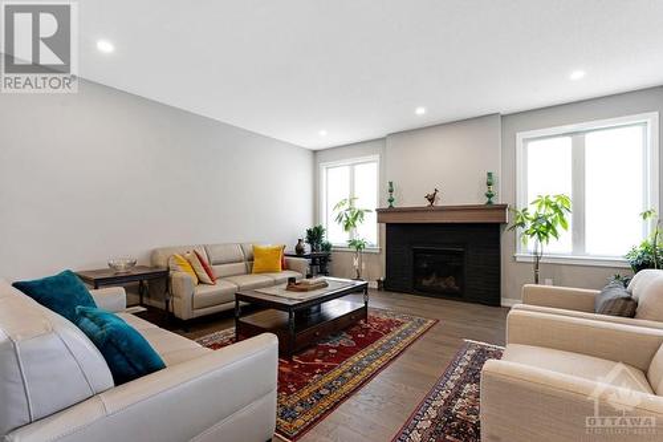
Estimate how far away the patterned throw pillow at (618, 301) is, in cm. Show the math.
Opposite edges: (594, 304), (636, 304)
Actual span ≈ 26.5 cm
Span in pixels = 636 − 594 = 42 px
Focal length ≈ 300 px
Distance = focal length × actual span / span in pixels = 300 × 26.5 / 42 = 189.3 cm
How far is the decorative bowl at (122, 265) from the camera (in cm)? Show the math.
Opposite edges: (107, 265), (136, 264)
Actual span ≈ 31.8 cm
Span in pixels = √((136 − 107)² + (265 − 264)²) = 29 px
Distance = focal length × actual span / span in pixels = 300 × 31.8 / 29 = 329.0 cm
